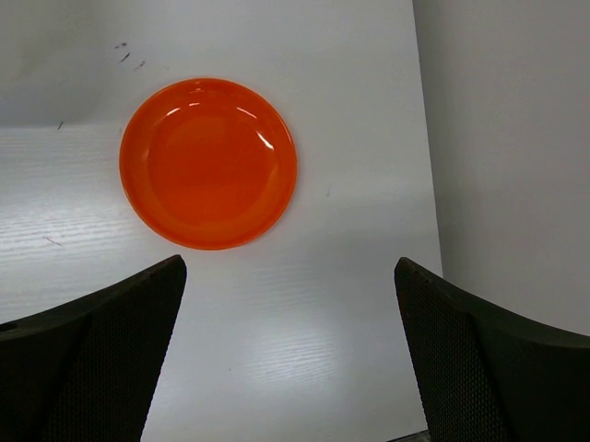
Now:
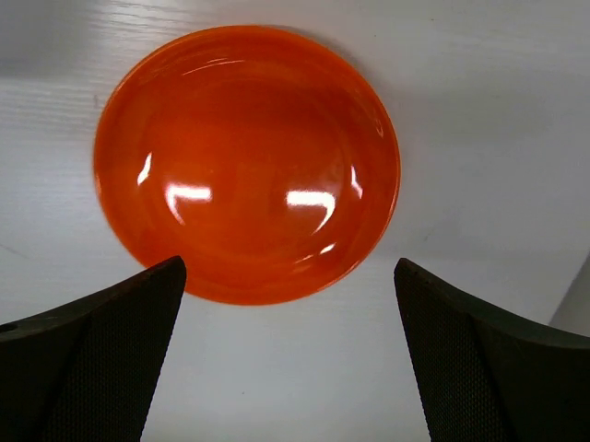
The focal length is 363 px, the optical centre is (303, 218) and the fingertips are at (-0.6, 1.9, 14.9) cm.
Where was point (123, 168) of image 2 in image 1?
[138, 175]
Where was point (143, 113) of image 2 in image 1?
[149, 139]
